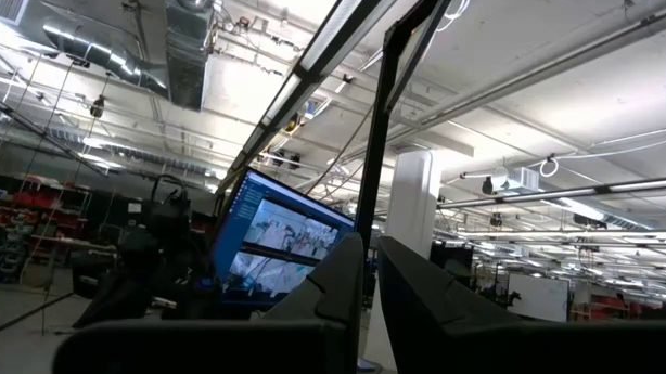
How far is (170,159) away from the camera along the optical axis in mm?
3818

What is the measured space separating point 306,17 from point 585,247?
3883 mm

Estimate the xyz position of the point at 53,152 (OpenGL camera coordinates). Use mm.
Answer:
(-3206, 398, -4037)

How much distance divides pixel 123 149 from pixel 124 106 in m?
0.543

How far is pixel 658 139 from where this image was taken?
6.310 ft

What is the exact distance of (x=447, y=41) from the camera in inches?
63.96

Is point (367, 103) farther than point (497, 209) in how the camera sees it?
No

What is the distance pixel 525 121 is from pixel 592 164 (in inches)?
26.61

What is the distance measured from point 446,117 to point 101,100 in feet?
10.212

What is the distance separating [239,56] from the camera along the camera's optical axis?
6.961 feet

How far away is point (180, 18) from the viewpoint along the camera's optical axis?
171.8 centimetres

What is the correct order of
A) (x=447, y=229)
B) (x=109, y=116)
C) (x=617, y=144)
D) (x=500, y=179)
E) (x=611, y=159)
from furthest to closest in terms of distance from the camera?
(x=447, y=229) > (x=109, y=116) > (x=500, y=179) > (x=611, y=159) > (x=617, y=144)

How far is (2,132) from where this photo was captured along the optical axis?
3943mm

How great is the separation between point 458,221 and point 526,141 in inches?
76.90

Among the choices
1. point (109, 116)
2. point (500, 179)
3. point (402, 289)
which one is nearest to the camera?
point (402, 289)

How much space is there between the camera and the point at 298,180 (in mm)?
3957

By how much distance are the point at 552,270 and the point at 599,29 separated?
3.720 m

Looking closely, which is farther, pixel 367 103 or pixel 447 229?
pixel 447 229

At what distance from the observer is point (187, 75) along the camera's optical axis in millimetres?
2191

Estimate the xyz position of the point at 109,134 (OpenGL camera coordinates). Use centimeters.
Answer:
(-235.1, 54.6, -369.3)

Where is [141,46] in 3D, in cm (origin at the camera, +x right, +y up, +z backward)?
(-119.0, 87.6, -218.4)

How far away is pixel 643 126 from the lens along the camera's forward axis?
1.854 meters

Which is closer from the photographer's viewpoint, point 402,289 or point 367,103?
point 402,289
